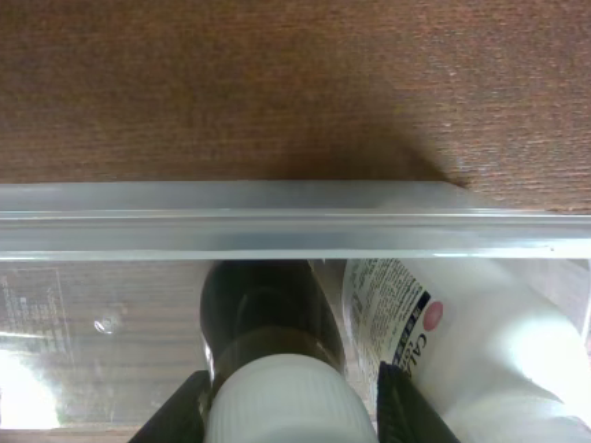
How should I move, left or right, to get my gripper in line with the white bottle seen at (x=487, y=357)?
right
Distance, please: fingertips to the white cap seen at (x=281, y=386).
0.9 inches
